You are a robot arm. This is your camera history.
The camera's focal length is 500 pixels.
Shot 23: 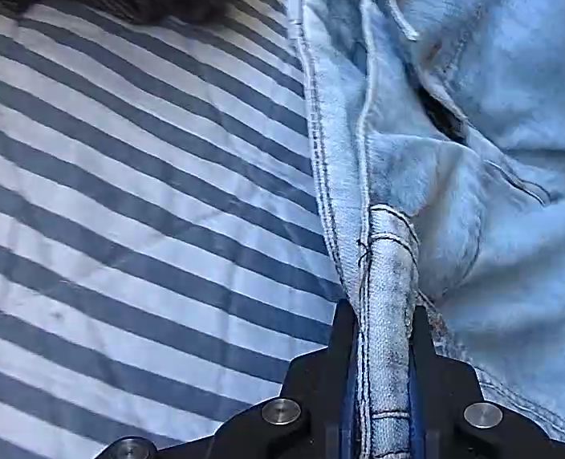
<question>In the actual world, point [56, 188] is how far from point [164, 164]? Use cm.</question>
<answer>~4.5 cm</answer>
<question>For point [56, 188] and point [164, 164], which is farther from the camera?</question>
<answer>point [164, 164]</answer>
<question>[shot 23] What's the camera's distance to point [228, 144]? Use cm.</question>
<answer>~21.0 cm</answer>
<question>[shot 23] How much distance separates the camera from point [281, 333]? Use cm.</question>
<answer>~18.6 cm</answer>
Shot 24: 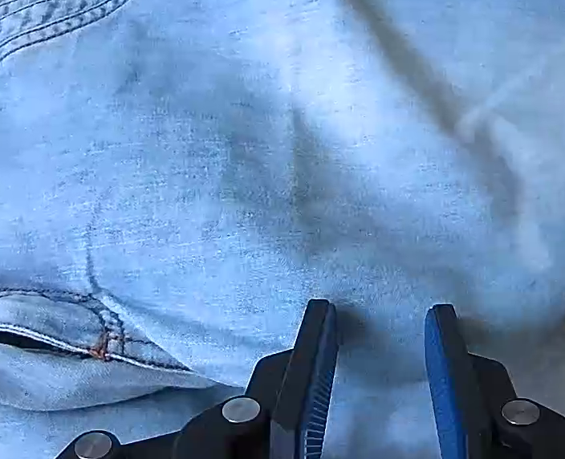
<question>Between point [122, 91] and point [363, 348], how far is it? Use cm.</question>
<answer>~13.0 cm</answer>
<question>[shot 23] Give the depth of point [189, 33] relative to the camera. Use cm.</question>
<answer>~22.5 cm</answer>
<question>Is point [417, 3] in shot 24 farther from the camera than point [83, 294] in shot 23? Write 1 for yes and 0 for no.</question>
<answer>1</answer>
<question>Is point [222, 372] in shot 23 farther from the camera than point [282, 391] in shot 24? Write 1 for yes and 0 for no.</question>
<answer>1</answer>
